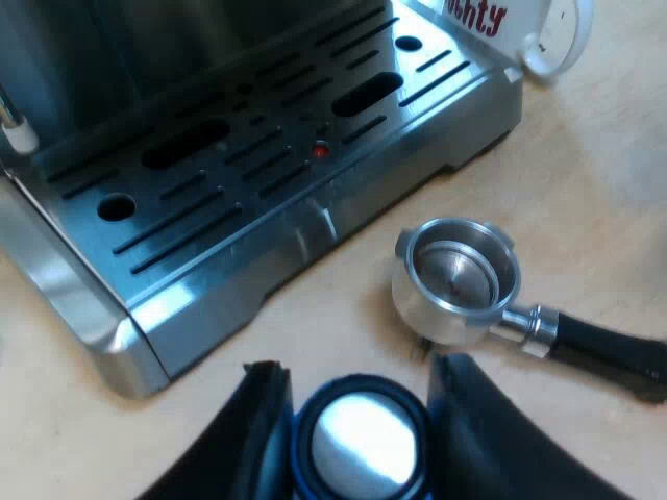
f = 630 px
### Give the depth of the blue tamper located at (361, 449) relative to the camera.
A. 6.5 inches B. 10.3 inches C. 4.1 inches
C

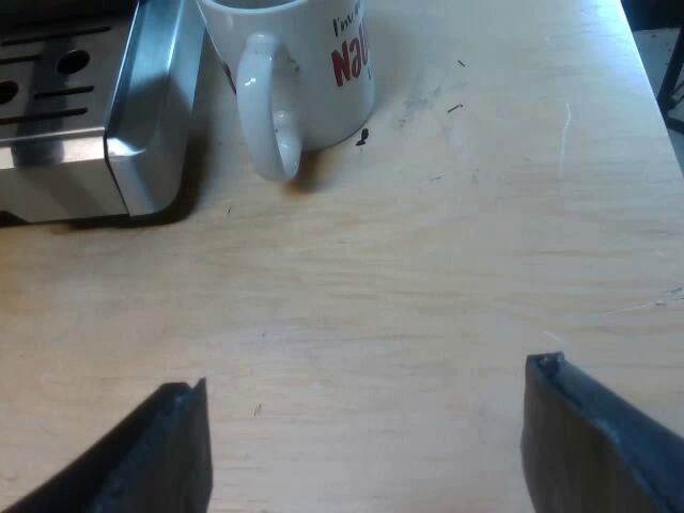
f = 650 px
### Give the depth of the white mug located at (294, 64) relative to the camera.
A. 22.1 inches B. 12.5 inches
B

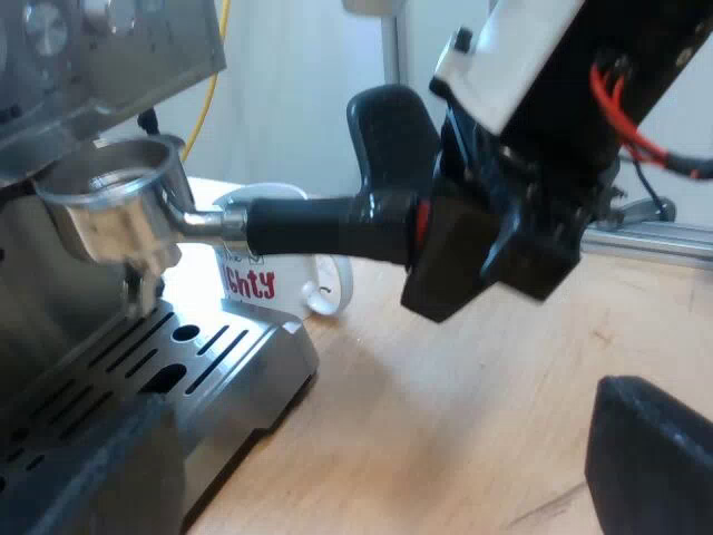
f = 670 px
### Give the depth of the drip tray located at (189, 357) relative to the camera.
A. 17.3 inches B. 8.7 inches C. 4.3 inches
A

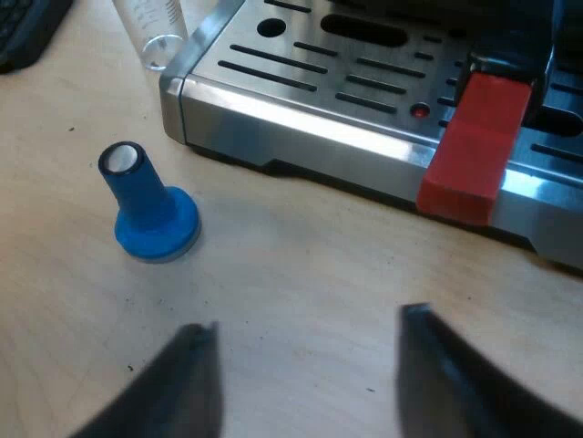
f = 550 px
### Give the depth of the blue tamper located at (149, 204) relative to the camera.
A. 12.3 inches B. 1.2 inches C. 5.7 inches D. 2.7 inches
A

